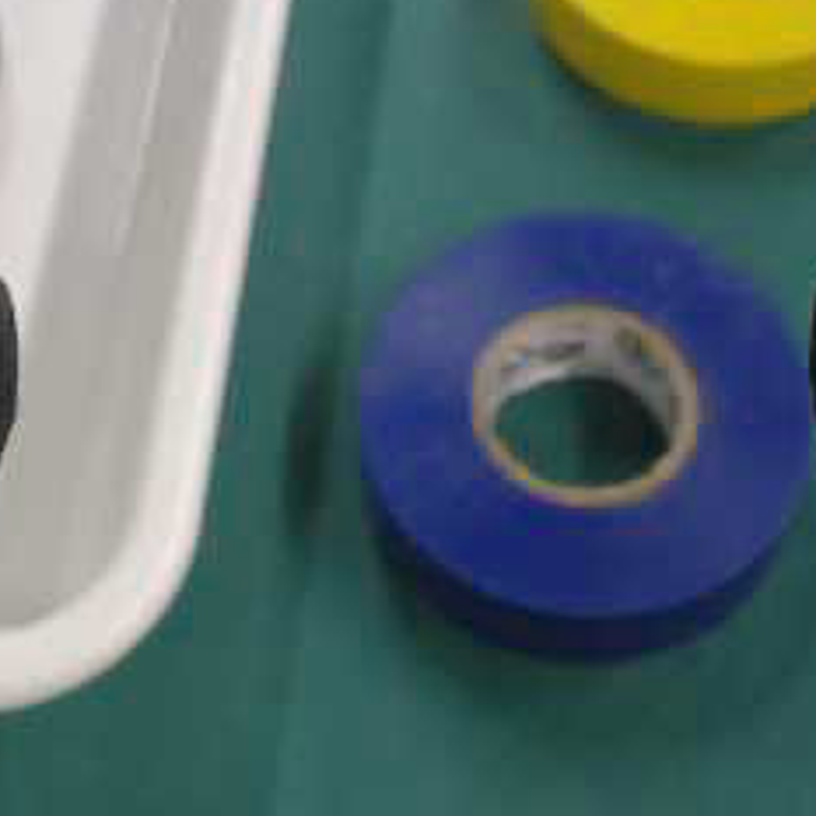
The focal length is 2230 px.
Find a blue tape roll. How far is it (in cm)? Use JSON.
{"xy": [632, 569], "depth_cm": 34.7}
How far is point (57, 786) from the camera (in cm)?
34.6
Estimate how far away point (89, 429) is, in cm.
37.9
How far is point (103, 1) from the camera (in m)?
0.432
